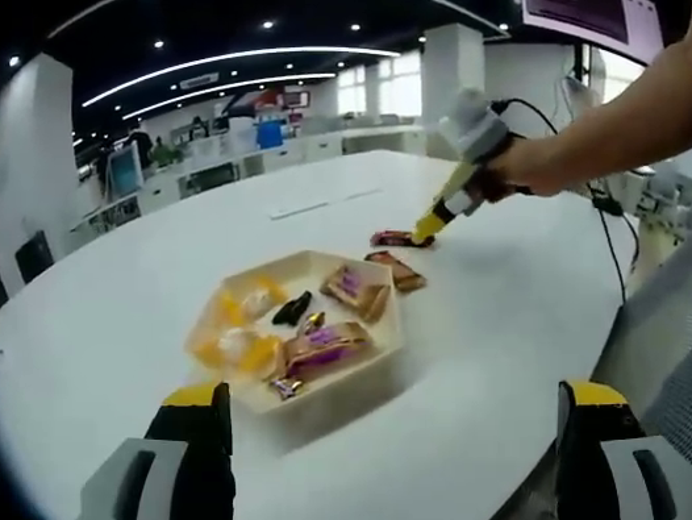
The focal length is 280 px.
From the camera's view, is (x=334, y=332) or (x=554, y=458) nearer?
(x=554, y=458)

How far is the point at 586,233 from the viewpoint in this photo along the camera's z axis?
1.281ft

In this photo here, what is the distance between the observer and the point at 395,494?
0.127 metres

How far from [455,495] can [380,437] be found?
0.225ft

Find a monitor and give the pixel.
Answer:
(587, 1)

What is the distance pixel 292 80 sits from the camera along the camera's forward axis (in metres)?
5.658

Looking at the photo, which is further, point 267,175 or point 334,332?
point 267,175

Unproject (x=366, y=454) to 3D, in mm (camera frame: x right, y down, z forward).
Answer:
(9, 132, 156)

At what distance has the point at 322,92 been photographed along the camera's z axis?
593.4cm

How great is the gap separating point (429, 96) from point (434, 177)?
420.9cm

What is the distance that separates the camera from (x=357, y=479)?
139mm

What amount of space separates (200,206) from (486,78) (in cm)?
507.3

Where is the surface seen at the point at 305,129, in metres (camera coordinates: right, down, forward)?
(-0.636, -1.886, 3.724)

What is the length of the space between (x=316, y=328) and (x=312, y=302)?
66mm

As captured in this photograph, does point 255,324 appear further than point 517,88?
No

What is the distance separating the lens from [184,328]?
0.961 feet

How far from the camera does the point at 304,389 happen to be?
0.654 feet

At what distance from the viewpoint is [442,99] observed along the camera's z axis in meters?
3.728
